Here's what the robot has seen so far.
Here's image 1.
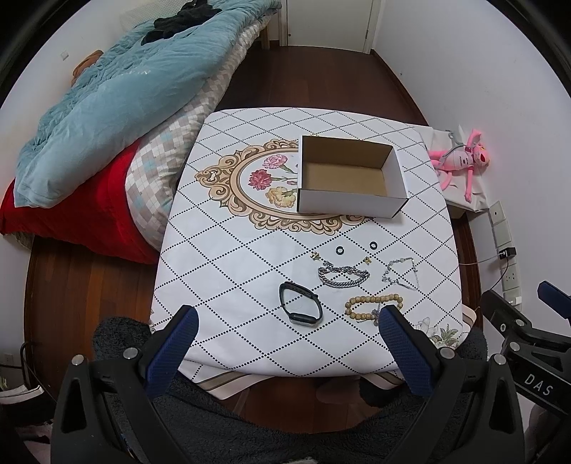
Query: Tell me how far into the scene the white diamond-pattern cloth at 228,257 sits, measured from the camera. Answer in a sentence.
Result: From the viewpoint of this photo, the white diamond-pattern cloth at 228,257 is 34.5 centimetres away.
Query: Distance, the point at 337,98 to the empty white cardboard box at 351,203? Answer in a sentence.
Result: The segment joining the point at 337,98 and the empty white cardboard box at 351,203 has a length of 122.9 centimetres.
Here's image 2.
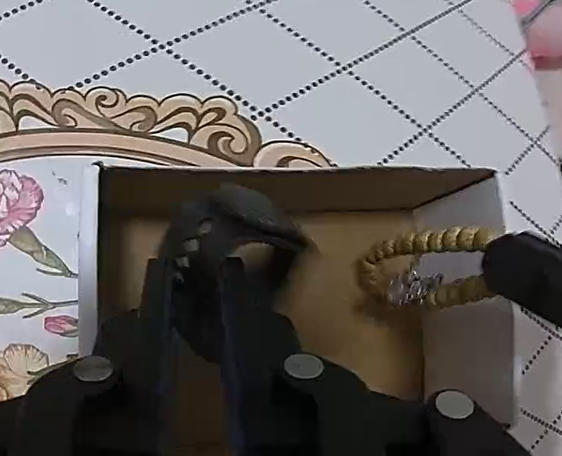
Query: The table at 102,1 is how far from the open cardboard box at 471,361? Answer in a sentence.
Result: The distance of the open cardboard box at 471,361 from the table at 102,1 is about 26.6 centimetres.
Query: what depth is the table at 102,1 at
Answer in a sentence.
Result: The estimated depth of the table at 102,1 from the camera is 23.0 centimetres.
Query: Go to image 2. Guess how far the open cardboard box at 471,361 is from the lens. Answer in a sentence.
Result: The z-distance from the camera to the open cardboard box at 471,361 is 22.4 centimetres.
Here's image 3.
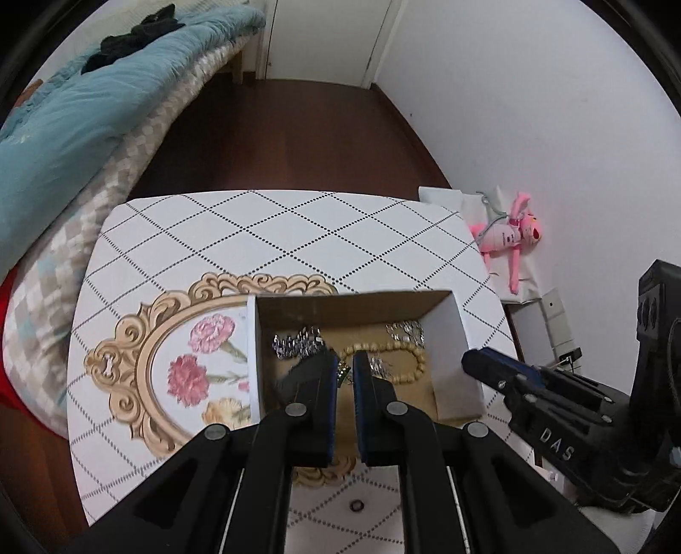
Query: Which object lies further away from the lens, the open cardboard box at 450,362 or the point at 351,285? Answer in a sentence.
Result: Measured from the camera, the farther of the open cardboard box at 450,362 and the point at 351,285 is the point at 351,285.
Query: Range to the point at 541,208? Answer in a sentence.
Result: The camera is separated from the point at 541,208 by 63.1 centimetres.
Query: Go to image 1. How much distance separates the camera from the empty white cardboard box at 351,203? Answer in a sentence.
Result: The range from the camera to the empty white cardboard box at 351,203 is 33.2 centimetres.
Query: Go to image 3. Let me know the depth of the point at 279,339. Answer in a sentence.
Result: From where the picture was taken, the point at 279,339 is about 23.5 centimetres away.
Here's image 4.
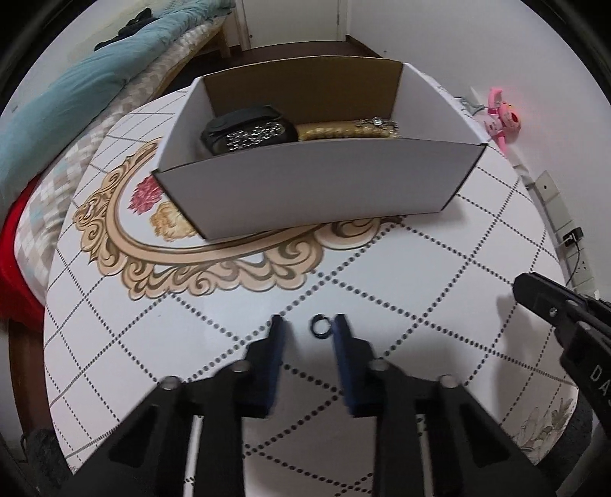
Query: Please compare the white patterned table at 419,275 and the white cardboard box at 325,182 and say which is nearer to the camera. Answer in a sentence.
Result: Of the white patterned table at 419,275 and the white cardboard box at 325,182, the lower depth value goes to the white cardboard box.
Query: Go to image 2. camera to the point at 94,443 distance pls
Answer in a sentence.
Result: The distance from the camera to the point at 94,443 is 7.0 centimetres.
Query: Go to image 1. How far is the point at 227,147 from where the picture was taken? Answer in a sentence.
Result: Judging by eye, the point at 227,147 is 42.9 centimetres from the camera.
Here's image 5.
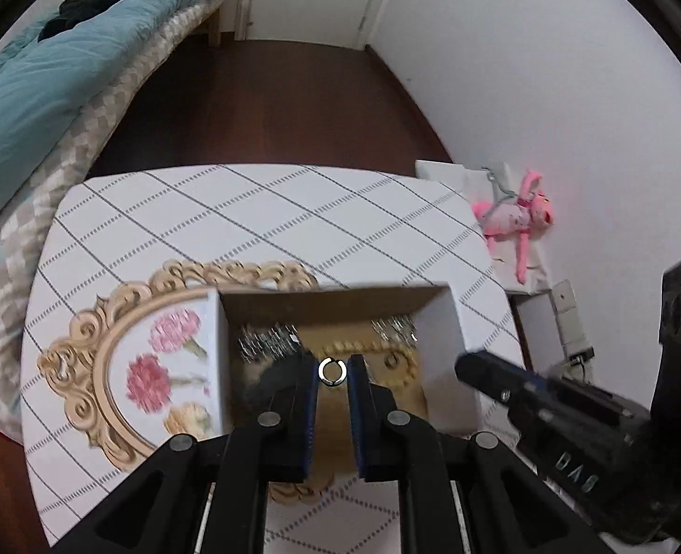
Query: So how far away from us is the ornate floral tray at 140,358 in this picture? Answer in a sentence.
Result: Relative to the camera, the ornate floral tray at 140,358 sits at a depth of 19.1 centimetres.
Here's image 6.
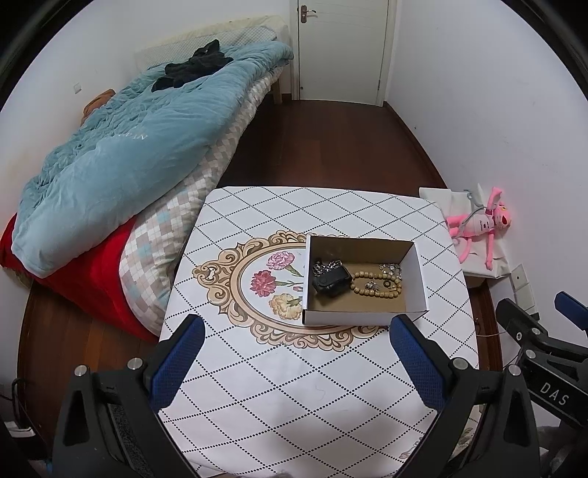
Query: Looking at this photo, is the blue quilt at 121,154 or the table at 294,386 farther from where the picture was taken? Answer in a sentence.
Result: Of the blue quilt at 121,154 and the table at 294,386, the more distant from the viewpoint is the blue quilt.
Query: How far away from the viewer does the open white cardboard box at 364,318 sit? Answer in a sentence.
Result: The z-distance from the camera to the open white cardboard box at 364,318 is 29.4 centimetres.
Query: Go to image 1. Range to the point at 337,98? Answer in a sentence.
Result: Relative to the camera, the point at 337,98 sits at a depth of 117.1 centimetres.
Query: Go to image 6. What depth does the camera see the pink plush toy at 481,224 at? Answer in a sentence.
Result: Along the camera's viewing axis, the pink plush toy at 481,224 is 65.6 centimetres out.
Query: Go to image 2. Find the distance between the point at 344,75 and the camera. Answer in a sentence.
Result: Relative to the camera, the point at 344,75 sits at a depth of 27.5 centimetres.
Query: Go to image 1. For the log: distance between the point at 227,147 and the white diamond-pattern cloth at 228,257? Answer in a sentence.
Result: The white diamond-pattern cloth at 228,257 lies at a distance from the point at 227,147 of about 24.5 centimetres.
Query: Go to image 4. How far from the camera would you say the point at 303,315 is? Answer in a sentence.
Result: The depth of the point at 303,315 is 13.1 centimetres.
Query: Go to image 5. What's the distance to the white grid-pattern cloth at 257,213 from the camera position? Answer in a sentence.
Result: The z-distance from the camera to the white grid-pattern cloth at 257,213 is 28.2 centimetres.
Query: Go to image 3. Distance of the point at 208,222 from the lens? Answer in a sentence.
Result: Measured from the camera, the point at 208,222 is 28.0 centimetres away.
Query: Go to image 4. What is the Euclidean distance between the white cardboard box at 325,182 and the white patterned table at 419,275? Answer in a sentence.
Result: The segment joining the white cardboard box at 325,182 and the white patterned table at 419,275 has a length of 8.3 centimetres.
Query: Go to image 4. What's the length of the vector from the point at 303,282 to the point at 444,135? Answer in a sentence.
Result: Going straight from the point at 303,282 to the point at 444,135 covers 14.0 centimetres.
